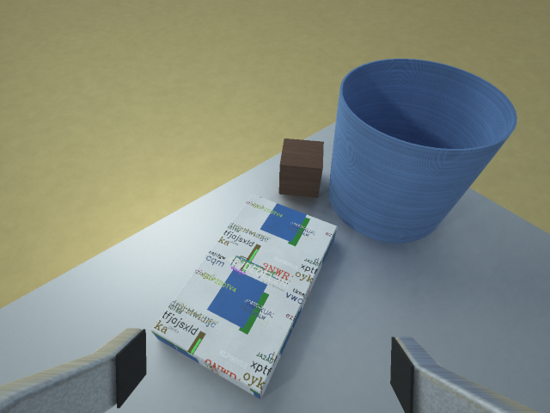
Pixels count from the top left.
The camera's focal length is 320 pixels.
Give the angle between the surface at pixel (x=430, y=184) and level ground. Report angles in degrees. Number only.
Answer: 87
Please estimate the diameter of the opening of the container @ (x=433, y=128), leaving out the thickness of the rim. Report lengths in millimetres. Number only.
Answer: 127
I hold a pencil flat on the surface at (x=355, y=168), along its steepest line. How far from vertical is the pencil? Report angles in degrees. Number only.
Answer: 3
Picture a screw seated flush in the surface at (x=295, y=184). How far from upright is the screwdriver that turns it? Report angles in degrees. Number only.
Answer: 90
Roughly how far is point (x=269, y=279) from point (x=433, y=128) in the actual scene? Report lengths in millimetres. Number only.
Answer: 224
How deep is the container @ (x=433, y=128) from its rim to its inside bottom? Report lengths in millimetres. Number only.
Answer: 112
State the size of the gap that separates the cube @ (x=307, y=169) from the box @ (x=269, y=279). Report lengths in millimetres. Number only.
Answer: 28
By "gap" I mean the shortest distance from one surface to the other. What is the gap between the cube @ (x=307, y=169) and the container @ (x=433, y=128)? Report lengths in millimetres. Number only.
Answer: 8
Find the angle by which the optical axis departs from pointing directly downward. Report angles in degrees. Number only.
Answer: 41
